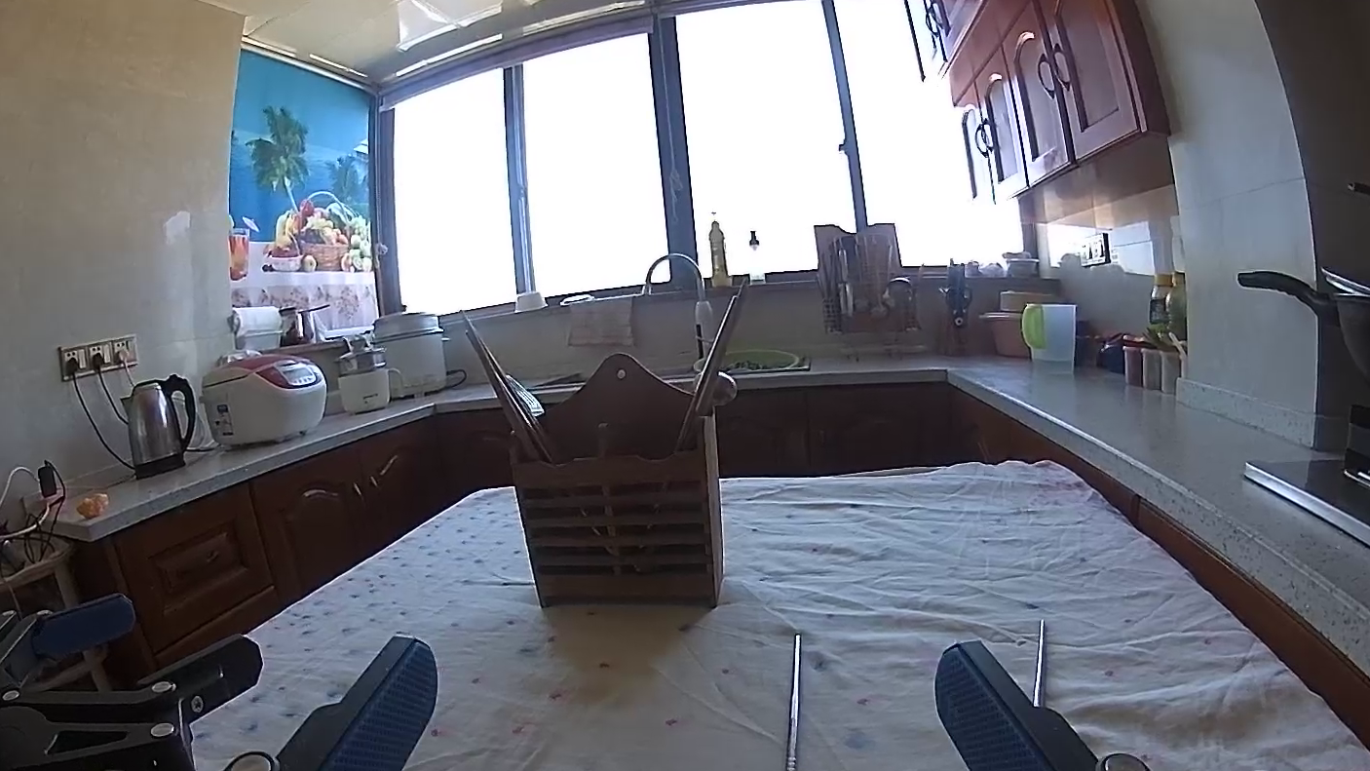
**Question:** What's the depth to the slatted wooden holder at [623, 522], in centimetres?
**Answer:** 43.0 cm

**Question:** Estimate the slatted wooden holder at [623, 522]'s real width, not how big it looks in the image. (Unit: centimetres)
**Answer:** 14.9 cm

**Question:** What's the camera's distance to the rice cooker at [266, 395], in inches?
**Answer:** 45.2 in

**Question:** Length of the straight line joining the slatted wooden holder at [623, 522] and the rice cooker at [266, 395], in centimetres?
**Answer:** 119.3 cm

